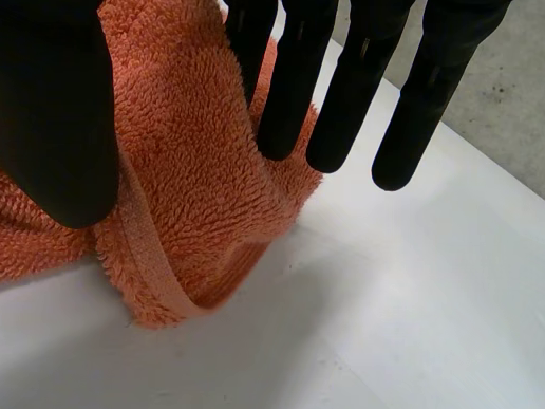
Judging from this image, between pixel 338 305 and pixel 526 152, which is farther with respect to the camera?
pixel 526 152

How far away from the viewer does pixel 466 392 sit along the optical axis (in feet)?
0.612

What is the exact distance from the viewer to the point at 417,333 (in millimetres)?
201

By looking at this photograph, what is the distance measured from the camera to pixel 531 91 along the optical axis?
1.882ft

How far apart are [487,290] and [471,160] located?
0.308 metres

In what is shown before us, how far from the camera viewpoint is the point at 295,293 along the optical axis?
0.586 feet

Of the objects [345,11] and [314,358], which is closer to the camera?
[314,358]

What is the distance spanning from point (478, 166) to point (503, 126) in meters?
0.112

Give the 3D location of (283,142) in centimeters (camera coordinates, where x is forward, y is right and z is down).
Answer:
(14.4, 0.4, -2.1)

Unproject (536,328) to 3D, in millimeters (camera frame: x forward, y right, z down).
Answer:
(268, 165, 78)

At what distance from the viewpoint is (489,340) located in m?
0.229

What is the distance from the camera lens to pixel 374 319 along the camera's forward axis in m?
0.192

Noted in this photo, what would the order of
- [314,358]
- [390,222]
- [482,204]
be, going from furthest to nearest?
[482,204], [390,222], [314,358]

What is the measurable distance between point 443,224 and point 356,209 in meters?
0.092

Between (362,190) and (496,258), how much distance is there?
12.2 cm

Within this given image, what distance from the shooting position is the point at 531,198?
0.553m

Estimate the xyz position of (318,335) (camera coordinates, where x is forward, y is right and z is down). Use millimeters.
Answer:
(167, 18, 53)

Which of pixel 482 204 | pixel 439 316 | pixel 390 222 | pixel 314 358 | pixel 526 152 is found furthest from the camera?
pixel 526 152

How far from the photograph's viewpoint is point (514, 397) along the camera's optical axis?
0.202 meters

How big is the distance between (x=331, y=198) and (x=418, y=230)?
0.072 metres

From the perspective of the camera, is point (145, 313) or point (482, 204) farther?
point (482, 204)

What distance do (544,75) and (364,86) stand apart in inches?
21.56

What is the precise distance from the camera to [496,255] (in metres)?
0.327
